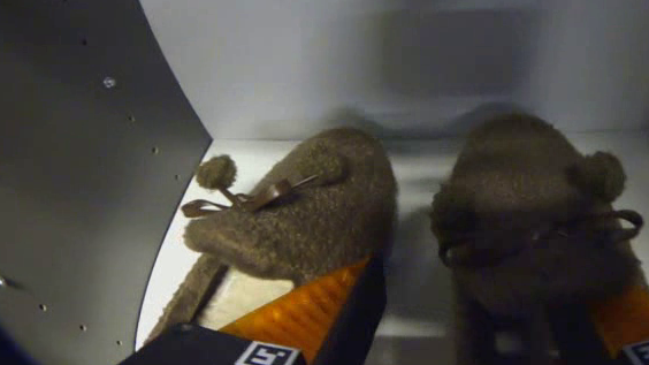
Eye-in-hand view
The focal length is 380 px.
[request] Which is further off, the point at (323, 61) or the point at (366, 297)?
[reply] The point at (323, 61)
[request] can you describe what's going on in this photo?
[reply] a pair of fuzzy brown slippers with bows and pom-poms sits on a white surface, with a pale wall behind and a grey panel with small holes on the left. two black and orange gripper fingers reach in from the bottom, one at each slipper. the right side is darker and blurrier than the left.
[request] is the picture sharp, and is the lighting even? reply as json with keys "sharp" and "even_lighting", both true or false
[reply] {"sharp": false, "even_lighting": false}
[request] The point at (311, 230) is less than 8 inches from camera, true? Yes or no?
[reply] Yes
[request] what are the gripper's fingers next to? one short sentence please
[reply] each finger is right by one of the fuzzy brown slippers.
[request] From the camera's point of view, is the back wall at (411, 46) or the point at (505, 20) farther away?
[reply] The back wall at (411, 46)
